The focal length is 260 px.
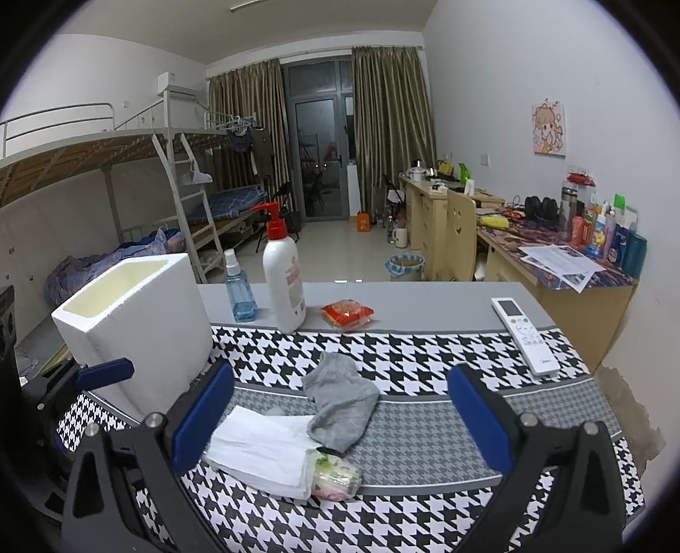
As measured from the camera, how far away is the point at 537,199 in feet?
2.981

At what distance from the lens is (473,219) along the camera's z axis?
884 mm

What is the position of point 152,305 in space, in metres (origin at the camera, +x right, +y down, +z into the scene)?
(-0.215, 0.018, 0.241)

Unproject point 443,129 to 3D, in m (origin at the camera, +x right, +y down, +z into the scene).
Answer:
(1.298, -2.034, 2.663)

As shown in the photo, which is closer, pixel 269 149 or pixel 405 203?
pixel 405 203

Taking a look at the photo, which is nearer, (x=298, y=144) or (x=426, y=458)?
(x=426, y=458)

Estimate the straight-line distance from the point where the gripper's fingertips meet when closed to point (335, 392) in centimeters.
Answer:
17.6

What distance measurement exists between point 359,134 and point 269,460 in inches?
150.81

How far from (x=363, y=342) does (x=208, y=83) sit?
4.777 meters

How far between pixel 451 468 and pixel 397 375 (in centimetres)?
14.2

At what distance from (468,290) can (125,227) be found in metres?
3.016

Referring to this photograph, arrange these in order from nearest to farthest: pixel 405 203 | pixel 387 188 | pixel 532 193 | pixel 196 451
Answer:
pixel 196 451 < pixel 532 193 < pixel 405 203 < pixel 387 188

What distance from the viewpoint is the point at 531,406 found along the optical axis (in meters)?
0.231

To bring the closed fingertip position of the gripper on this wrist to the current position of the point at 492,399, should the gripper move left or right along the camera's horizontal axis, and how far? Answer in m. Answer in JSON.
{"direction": "right", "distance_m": 0.054}

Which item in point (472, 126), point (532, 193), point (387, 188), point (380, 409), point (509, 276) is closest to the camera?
point (380, 409)

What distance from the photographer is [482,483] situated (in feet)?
0.553

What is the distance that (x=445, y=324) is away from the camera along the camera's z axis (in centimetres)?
39.6

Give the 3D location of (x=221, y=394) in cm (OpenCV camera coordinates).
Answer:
(-4.9, 4.3, 9.3)

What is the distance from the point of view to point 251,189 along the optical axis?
3400 mm

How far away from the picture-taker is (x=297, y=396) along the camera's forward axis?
0.295 m

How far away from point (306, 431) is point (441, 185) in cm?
185.9

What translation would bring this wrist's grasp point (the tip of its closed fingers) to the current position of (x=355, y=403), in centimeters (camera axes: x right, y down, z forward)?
(1.4, 8.5, 13.1)

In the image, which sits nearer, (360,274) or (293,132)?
(360,274)

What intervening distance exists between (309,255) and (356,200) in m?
1.492

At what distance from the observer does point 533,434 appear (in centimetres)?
5.5

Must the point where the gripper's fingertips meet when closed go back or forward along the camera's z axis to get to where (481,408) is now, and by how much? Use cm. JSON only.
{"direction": "back", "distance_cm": 5.3}

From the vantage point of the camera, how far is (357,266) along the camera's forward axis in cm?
245.9
